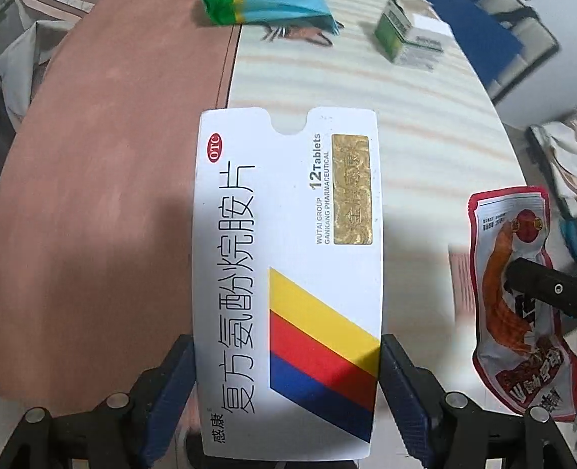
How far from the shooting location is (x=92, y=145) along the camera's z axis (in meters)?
0.32

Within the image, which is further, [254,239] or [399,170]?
[399,170]

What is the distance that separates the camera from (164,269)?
287 millimetres

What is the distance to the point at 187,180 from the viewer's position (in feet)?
1.05

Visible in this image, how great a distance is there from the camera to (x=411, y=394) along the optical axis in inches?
2.99

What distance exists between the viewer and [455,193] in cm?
36.3

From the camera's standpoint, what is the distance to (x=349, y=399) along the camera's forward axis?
0.10 metres

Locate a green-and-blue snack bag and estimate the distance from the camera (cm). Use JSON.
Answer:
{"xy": [263, 6], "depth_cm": 39.8}

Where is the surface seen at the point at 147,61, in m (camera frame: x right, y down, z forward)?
(-0.210, -0.264, 0.376)

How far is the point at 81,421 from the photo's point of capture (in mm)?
58

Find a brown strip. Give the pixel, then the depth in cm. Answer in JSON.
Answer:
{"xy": [92, 167], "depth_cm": 31.2}

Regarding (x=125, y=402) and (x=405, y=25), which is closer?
(x=125, y=402)

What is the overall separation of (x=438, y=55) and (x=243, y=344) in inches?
21.52

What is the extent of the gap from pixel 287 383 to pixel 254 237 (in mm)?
57

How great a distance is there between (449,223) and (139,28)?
0.58m

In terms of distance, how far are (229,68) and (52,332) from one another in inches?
15.73

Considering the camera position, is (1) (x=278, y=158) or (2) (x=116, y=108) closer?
(1) (x=278, y=158)

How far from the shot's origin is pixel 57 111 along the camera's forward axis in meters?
0.33

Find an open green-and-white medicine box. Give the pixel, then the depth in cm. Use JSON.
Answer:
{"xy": [409, 36], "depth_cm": 38.7}

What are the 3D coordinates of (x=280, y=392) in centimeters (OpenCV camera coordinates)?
(-0.3, 6.0, 10.6)

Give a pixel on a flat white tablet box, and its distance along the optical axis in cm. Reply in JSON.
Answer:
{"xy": [289, 237], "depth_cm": 11.2}
